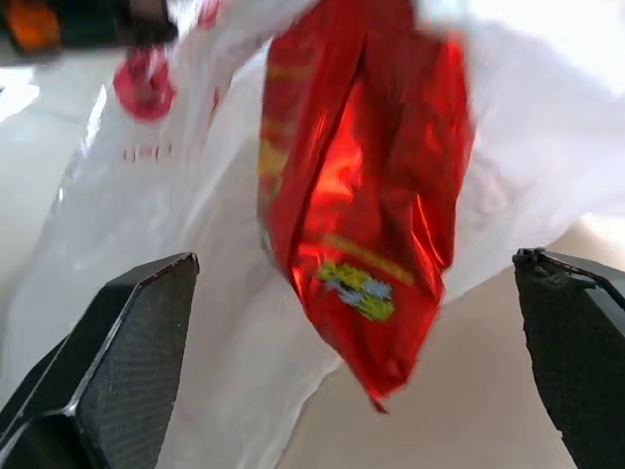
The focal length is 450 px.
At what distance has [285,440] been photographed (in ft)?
0.567

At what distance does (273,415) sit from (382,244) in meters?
0.108

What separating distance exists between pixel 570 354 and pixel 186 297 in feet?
0.246

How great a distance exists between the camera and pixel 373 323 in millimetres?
109

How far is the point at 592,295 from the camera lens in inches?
2.86

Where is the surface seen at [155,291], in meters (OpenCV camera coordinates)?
(-0.027, 0.010, 0.078)

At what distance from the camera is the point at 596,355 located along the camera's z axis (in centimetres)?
6.9

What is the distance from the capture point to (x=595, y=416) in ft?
0.228

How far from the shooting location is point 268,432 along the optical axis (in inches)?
6.98

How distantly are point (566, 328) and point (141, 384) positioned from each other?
7.2cm

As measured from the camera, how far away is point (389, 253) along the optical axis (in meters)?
0.106

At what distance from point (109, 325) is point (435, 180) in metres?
0.072

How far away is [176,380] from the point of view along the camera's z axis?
3.56 inches

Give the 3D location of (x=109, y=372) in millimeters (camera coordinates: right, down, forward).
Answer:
(-28, 19, 62)

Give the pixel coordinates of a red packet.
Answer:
(363, 187)
